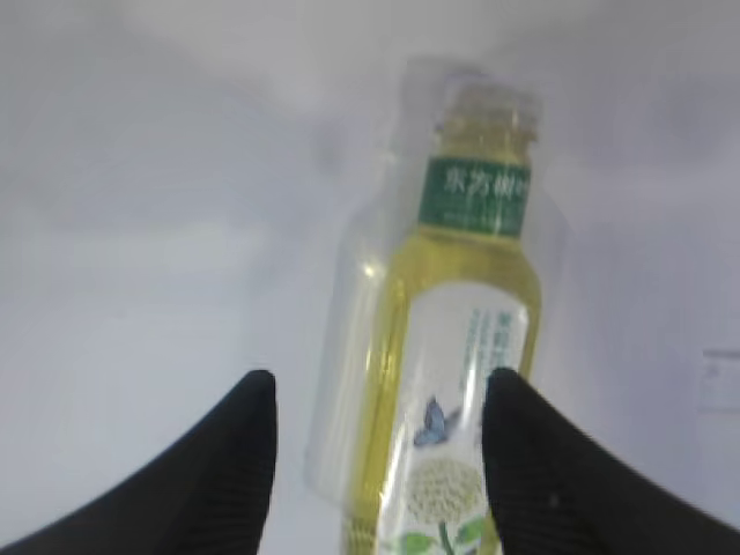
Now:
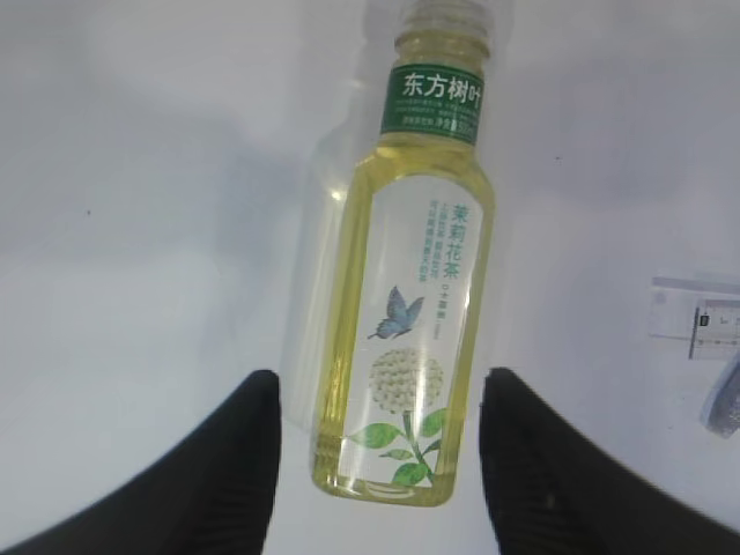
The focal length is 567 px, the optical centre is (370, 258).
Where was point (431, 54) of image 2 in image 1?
[475, 148]
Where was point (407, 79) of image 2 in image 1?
[448, 174]
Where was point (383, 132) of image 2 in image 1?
[421, 221]
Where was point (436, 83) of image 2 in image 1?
[480, 181]
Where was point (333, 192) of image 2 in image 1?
[366, 267]
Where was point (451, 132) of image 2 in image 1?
[495, 230]
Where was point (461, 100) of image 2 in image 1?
[507, 196]
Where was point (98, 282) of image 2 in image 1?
[128, 360]
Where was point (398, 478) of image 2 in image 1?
out of view
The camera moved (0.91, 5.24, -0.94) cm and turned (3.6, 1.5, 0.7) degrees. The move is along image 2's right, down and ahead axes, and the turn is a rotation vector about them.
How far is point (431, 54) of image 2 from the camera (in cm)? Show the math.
Same point in image 1: (475, 148)
Lens distortion: small
Without the rotation = (475, 148) rotated by (-3.6, -1.5, -0.7) degrees = (458, 184)
Disparity in y = 184 − 54 = 130 px
Pixels from centre = 184 − 258 = -74 px
Depth = (focal length × move down − pixels from centre × move ahead) ÷ disparity = (567 × 5.24 − (-74) × (-0.94)) ÷ 130 = (2971.08 − 69.56) ÷ 130 = 2901.52 ÷ 130 = 22.3 cm
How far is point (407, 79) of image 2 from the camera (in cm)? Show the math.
Same point in image 1: (448, 174)
Lens distortion: small
Without the rotation = (448, 174) rotated by (-3.6, -1.5, -0.7) degrees = (432, 209)
Disparity in y = 209 − 79 = 130 px
Pixels from centre = 209 − 258 = -49 px
Depth = (focal length × move down − pixels from centre × move ahead) ÷ disparity = (567 × 5.24 − (-49) × (-0.94)) ÷ 130 = (2971.08 − 46.06) ÷ 130 = 2925.02 ÷ 130 = 22.5 cm
